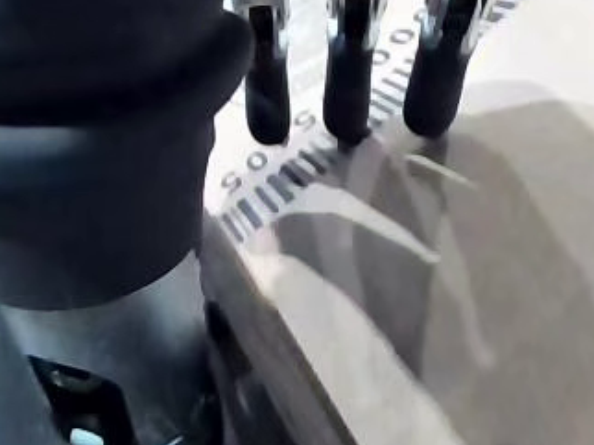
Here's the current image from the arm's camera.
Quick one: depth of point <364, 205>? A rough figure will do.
0.15 meters.
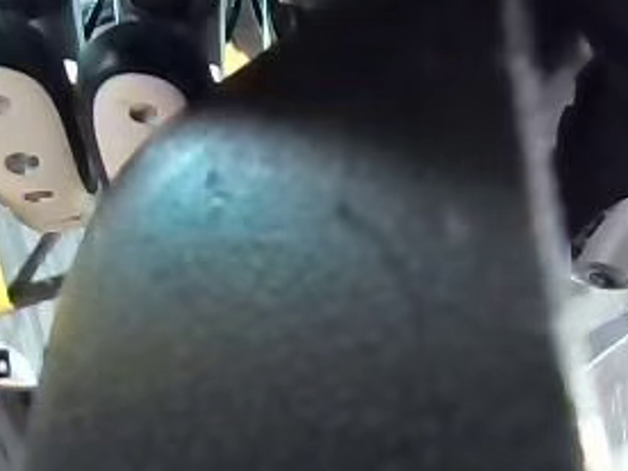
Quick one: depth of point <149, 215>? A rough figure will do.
0.07 meters.
